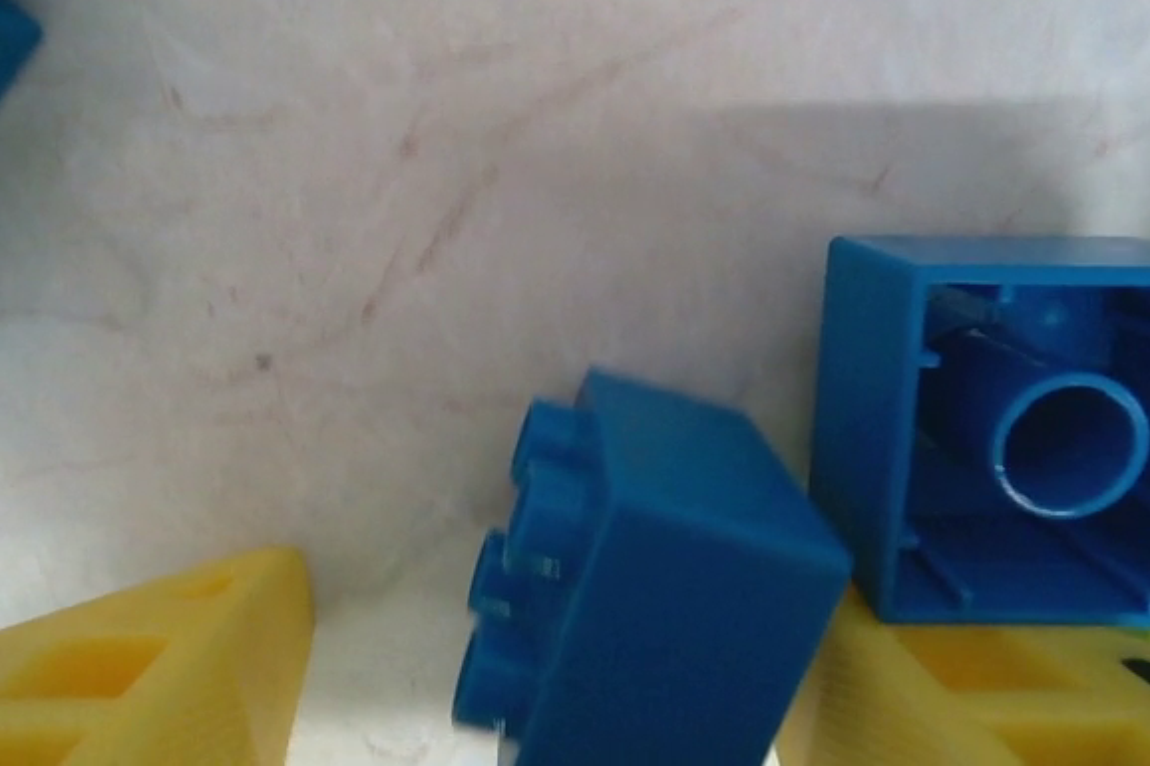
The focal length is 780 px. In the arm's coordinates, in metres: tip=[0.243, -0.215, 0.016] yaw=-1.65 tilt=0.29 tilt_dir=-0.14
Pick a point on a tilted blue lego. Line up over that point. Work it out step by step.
Tilted blue lego: at (643, 587)
Where the gripper would land: (528, 586)
Error right in the image: about 0.007 m
Error up in the image: about 0.020 m
Image right, in the arm's axes = (cos(yaw), sin(yaw)) = (cos(-1.65), sin(-1.65)) = (-0.079, -0.997)
Image up, in the arm's axes = (-sin(yaw), cos(yaw)) = (0.997, -0.079)
Move = error right * image right + error up * image up = 0.007 * (-0.079, -0.997) + 0.020 * (0.997, -0.079) = (0.019, -0.009) m
Goal = tip + move = (0.243, -0.215) + (0.019, -0.009) = (0.262, -0.224) m
Distance to move = sqrt(0.019^2 + (-0.009)^2) = 0.021 m
Lined up already (within 0.02 m)? 0.021 >= 0.02, so no
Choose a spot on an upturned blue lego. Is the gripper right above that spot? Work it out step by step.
Upturned blue lego: at (1001, 428)
Where the gripper would land: (528, 586)
Error right in the image: about 0.038 m
Error up in the image: about 0.028 m
Image right, in the arm's axes = (cos(yaw), sin(yaw)) = (cos(-1.65), sin(-1.65)) = (-0.079, -0.997)
Image up, in the arm's axes = (-sin(yaw), cos(yaw)) = (0.997, -0.079)
Move = error right * image right + error up * image up = 0.038 * (-0.079, -0.997) + 0.028 * (0.997, -0.079) = (0.025, -0.040) m
Goal = tip + move = (0.243, -0.215) + (0.025, -0.040) = (0.268, -0.255) m
Distance to move = sqrt(0.025^2 + (-0.040)^2) = 0.047 m
Lined up (within 0.02 m)? 0.047 >= 0.02, so no
